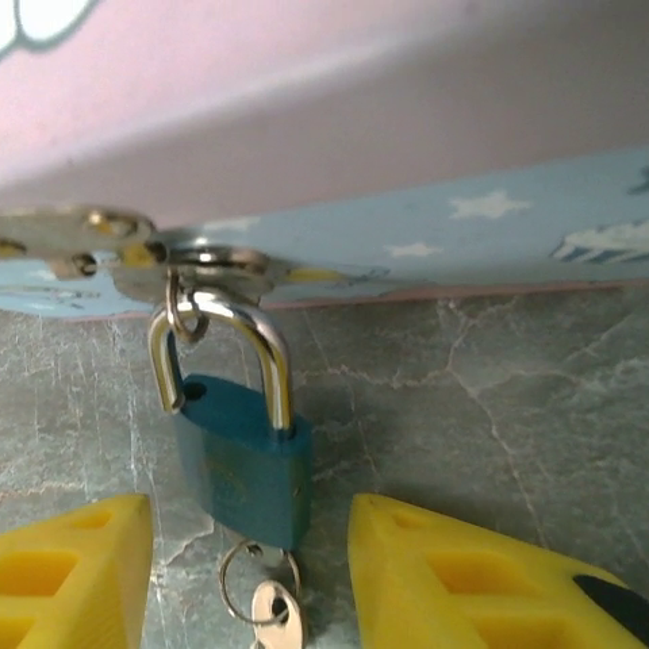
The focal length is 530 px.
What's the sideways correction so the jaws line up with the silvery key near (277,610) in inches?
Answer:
0.2 right
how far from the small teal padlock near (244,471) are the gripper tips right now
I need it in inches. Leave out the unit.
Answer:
0.5
